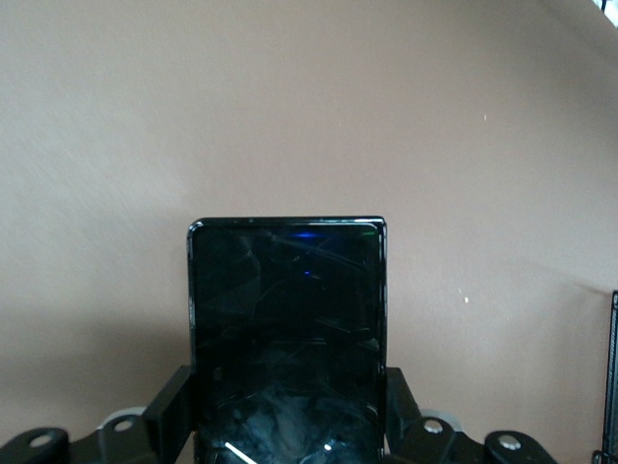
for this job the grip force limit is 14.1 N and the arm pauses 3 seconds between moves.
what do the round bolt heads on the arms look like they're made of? they look like shiny metal.
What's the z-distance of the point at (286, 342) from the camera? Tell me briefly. Around 13.1 cm.
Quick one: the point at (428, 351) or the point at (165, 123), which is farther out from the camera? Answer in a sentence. The point at (428, 351) is farther.
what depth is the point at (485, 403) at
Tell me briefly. Estimated at 26.0 cm.
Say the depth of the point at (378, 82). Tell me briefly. 23.8 cm or so.
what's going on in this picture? a glossy black slab with rounded corners sits between two black gripper arms in front of a plain beige surface.
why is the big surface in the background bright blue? it's not blue, it's beige
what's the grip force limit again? 14.1 N
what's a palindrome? it's a word or phrase that reads the same forwards and backwards, like "level".
